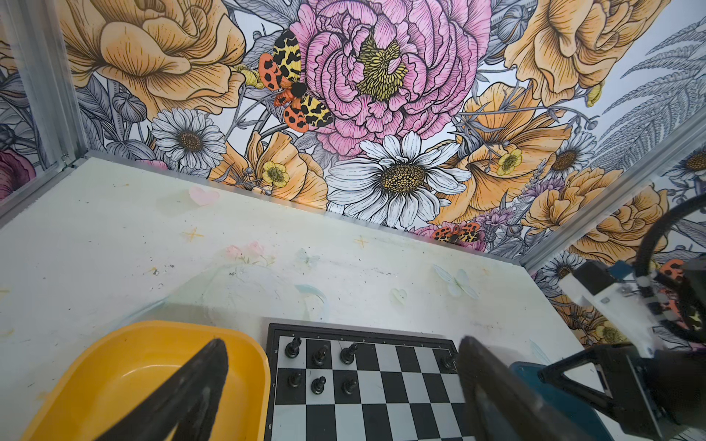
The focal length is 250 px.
Relative to the camera, the surface at column 101, row 242 sits at a depth of 35 centimetres.
Measured point to point, the surface at column 93, row 276 and the yellow tray at column 126, row 366 are 13 centimetres apart.
Checking the surface at column 128, row 343 against the surface at column 385, row 72, the one with less depth is the surface at column 128, row 343.
A straight line from the surface at column 385, row 72 to the surface at column 153, row 33 would be 37 centimetres long.
The estimated depth of the yellow tray at column 126, row 366 from the camera is 25 centimetres.
Of the surface at column 153, row 33 and the surface at column 93, row 276, the one in front from the camera's view is the surface at column 93, row 276.
